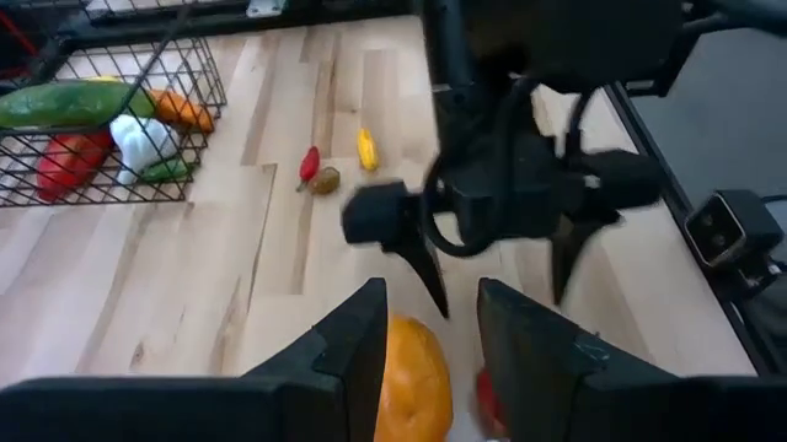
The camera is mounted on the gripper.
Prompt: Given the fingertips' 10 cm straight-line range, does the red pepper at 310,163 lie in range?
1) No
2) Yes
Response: 1) No

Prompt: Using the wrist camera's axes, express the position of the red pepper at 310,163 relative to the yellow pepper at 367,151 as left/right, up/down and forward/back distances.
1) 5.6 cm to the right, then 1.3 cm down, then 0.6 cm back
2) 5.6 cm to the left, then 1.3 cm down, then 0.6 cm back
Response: 2) 5.6 cm to the left, then 1.3 cm down, then 0.6 cm back

